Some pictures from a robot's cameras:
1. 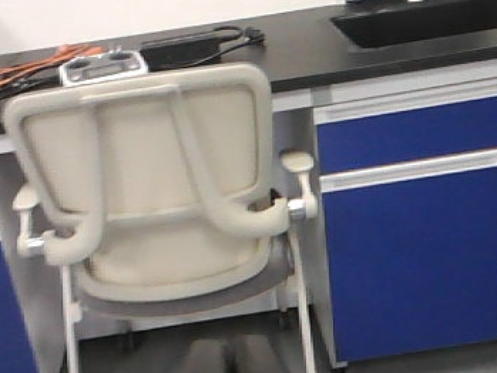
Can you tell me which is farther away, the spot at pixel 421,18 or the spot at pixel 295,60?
The spot at pixel 421,18.

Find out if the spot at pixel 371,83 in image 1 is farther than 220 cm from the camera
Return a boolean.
False

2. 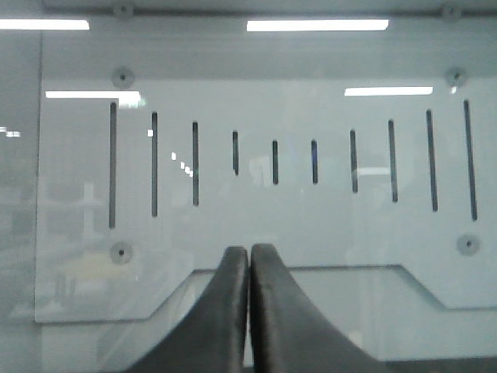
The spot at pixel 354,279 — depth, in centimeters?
About 109 cm.

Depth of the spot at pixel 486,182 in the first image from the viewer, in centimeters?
About 146 cm.

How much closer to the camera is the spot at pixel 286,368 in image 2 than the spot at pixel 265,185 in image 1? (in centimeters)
116 cm.

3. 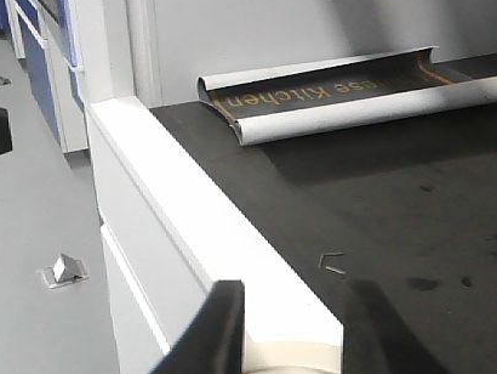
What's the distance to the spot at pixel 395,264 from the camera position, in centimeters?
About 51 cm.

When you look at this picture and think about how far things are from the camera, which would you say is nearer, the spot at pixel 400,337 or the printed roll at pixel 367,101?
The spot at pixel 400,337.

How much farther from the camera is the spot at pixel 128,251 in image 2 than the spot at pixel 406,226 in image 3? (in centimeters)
47 cm.

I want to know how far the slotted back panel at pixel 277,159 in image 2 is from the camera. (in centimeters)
About 106 cm.

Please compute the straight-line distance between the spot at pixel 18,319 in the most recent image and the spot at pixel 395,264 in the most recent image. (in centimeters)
About 150 cm.

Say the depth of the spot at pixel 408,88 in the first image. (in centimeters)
About 136 cm.

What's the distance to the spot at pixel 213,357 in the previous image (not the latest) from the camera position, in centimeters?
About 7 cm.

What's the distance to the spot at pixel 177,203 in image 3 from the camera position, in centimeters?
About 57 cm.

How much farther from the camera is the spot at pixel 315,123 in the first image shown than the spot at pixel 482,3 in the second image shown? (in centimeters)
28 cm.

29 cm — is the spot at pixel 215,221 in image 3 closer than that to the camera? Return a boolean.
False

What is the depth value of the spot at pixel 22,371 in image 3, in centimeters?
About 158 cm.

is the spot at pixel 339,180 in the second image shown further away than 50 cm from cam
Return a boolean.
True

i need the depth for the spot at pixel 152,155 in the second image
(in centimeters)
About 104 cm.

